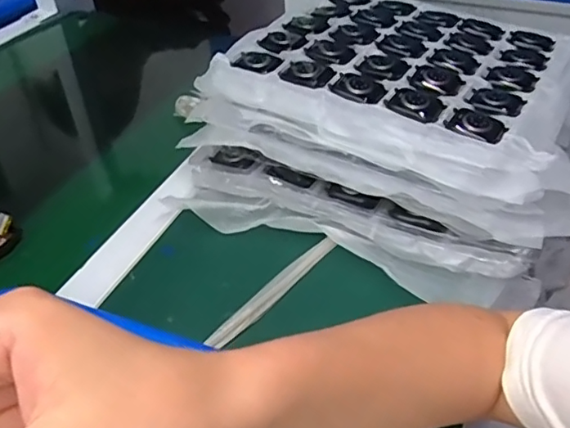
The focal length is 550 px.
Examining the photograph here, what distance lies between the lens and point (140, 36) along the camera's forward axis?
1.025 metres

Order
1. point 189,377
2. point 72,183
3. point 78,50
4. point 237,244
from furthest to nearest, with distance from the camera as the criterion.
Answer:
1. point 72,183
2. point 78,50
3. point 237,244
4. point 189,377

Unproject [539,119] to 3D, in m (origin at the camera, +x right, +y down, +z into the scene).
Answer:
(0.208, -0.077, 0.438)

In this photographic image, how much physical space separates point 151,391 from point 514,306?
335 millimetres

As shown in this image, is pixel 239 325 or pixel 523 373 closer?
pixel 523 373

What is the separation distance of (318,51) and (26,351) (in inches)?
16.04

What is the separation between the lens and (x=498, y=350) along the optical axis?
0.308 metres

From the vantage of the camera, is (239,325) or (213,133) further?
(213,133)

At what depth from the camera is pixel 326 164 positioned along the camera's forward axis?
47.2 cm

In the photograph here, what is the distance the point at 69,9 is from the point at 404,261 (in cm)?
70.4

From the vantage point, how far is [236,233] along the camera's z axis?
0.505 metres

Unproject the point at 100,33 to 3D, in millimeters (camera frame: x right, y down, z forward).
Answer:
(-303, -297, 941)

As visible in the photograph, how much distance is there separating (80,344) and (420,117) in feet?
1.099

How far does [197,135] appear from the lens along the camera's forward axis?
0.536m

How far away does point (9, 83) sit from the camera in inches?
66.35

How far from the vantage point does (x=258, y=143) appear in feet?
1.617

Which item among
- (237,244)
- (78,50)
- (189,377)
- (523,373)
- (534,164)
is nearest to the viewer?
(189,377)

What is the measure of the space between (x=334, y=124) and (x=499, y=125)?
0.132m

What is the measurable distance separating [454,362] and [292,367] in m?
0.111

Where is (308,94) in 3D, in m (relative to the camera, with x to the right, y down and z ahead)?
(0.021, -0.103, 0.478)

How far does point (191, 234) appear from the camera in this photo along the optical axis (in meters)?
0.510

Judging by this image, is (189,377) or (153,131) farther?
(153,131)

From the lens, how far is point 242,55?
0.535 m
